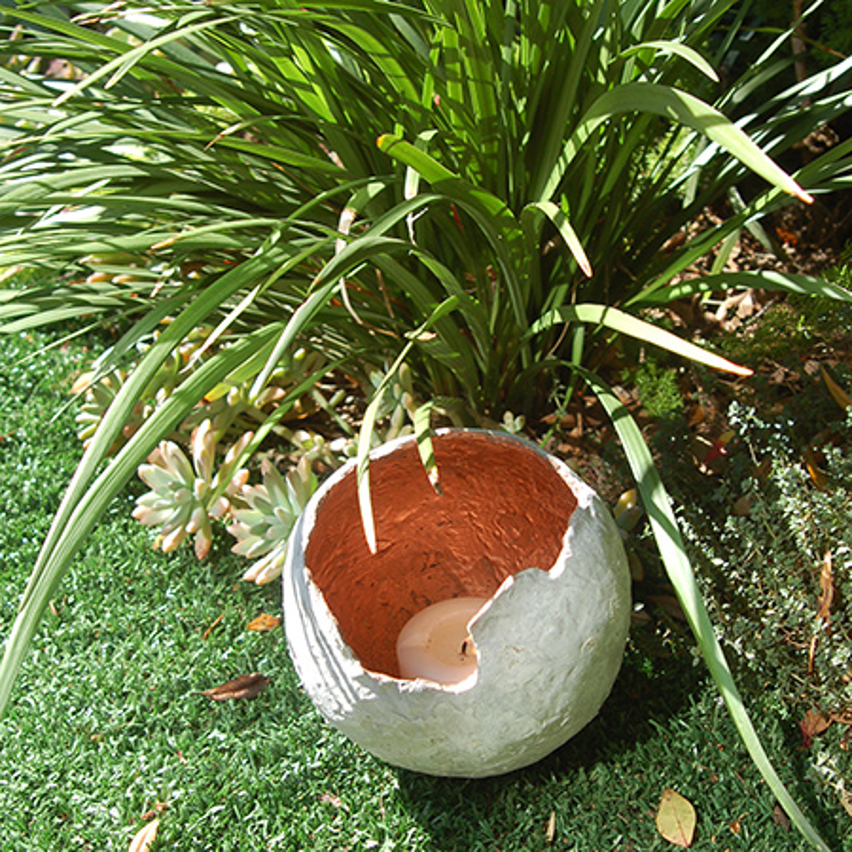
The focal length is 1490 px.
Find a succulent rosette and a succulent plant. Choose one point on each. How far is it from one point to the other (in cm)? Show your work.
Succulent rosette: at (269, 517), depth ≈ 100.5 cm
Succulent plant: at (190, 489), depth ≈ 105.1 cm
Gap across the image ≈ 6.3 cm
Depth gap = 105.1 - 100.5 = 4.6 cm
Distance = √(gap across the image² + depth gap²) = √(6.3² + 4.6²) = 7.8 cm
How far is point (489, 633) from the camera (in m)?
0.804
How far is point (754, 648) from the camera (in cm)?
88.6
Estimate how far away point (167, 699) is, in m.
0.988
